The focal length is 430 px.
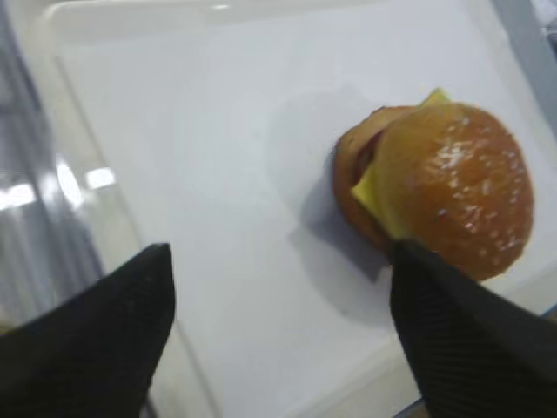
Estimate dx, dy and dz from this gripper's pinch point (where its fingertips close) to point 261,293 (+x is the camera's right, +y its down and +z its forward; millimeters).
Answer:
(-10, 24, 93)

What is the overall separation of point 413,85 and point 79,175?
0.714 ft

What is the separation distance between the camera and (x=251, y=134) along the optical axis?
232 millimetres

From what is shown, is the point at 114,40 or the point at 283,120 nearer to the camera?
the point at 114,40

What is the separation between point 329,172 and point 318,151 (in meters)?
0.014

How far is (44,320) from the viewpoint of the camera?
0.253 feet

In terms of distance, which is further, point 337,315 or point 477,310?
point 337,315

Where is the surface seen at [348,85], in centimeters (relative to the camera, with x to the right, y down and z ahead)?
(4.3, -6.5, 26.9)

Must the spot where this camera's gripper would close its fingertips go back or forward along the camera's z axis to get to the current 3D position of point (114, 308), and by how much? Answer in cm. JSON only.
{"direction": "back", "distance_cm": 3.8}

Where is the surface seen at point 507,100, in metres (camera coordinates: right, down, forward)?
(0.176, -0.068, 0.331)

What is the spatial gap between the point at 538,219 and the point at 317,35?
20.8 cm

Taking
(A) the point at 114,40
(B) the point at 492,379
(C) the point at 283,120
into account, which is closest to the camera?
(B) the point at 492,379

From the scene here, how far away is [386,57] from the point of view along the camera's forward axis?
0.290 meters

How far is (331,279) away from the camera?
0.760 ft

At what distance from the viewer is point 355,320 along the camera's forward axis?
232 millimetres

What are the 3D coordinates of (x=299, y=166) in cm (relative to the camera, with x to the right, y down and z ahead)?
(1.1, -1.2, 24.0)

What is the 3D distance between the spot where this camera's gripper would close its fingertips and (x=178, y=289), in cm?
9.3

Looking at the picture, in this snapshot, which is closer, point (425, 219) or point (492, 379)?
point (492, 379)

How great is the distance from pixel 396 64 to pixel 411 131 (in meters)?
0.113

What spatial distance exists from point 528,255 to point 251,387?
216 millimetres

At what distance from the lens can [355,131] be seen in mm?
241

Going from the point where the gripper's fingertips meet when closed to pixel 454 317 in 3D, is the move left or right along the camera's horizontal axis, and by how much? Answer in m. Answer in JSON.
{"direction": "right", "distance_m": 0.034}

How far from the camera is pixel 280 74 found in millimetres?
249

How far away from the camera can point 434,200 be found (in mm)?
180

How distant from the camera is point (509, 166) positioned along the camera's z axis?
18.9cm

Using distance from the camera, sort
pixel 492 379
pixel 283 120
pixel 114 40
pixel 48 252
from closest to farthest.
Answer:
pixel 492 379, pixel 48 252, pixel 114 40, pixel 283 120
